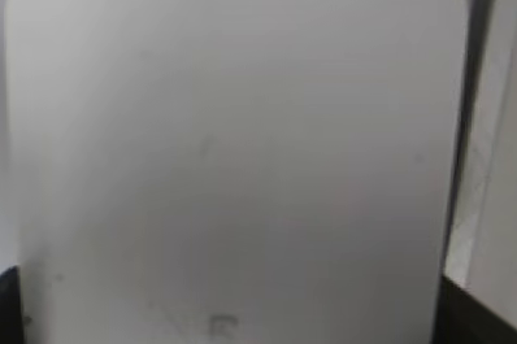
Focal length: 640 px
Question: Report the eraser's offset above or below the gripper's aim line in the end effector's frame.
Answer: up 3.3 centimeters

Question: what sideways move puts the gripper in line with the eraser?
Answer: right 0.3 centimeters

